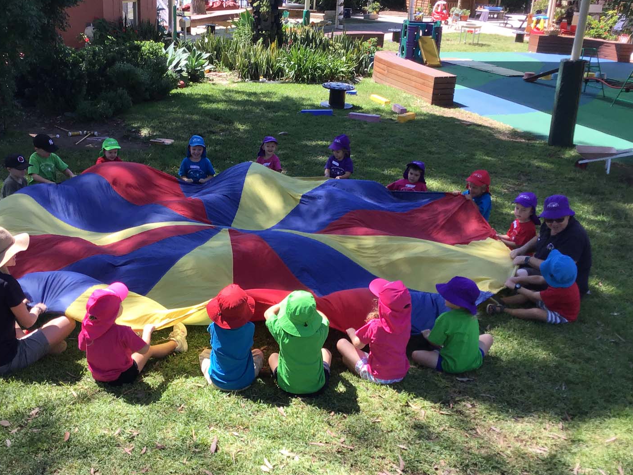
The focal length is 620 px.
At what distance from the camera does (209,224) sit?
6363mm

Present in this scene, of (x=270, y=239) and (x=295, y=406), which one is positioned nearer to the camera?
(x=295, y=406)

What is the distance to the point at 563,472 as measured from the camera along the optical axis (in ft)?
13.1

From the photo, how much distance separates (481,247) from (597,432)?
97.4 inches

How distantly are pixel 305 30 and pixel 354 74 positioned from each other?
2.01 meters

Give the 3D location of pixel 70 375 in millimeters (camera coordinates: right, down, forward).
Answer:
(-1870, 1047, 4593)

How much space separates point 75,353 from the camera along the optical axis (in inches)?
192

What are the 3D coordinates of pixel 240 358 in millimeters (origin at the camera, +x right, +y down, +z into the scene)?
(-553, 880, 4478)

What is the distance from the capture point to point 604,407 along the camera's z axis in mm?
4673

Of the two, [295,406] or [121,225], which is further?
[121,225]

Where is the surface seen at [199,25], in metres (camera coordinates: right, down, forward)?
(-4.89, -8.83, 26.23)

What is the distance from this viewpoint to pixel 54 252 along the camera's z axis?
5536 mm

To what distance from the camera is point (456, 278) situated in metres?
4.74

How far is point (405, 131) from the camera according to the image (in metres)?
11.9

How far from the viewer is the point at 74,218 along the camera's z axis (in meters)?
6.29

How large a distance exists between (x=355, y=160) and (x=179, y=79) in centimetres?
646

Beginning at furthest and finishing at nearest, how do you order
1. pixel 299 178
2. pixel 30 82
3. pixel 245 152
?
pixel 30 82 > pixel 245 152 > pixel 299 178

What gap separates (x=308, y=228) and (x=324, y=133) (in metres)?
5.18

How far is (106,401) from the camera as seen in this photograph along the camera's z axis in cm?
435

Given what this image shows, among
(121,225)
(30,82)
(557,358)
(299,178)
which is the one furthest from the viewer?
(30,82)

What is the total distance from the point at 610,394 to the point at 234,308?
2.95m

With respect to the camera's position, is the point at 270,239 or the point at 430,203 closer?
the point at 270,239

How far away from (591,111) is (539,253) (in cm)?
1016
